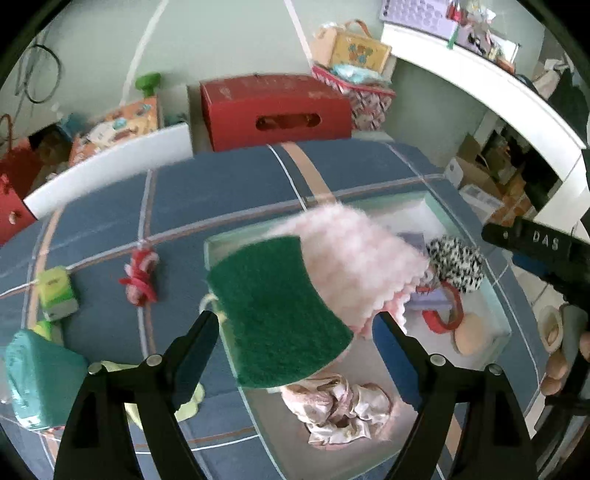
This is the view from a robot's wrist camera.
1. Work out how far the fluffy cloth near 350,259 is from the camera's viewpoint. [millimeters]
173
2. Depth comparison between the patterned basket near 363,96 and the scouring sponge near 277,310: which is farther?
patterned basket
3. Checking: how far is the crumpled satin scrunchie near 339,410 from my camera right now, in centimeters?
13
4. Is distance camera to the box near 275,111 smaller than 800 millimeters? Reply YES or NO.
YES.
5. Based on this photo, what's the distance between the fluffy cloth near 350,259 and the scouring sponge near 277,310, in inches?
3
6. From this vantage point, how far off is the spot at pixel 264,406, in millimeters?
149
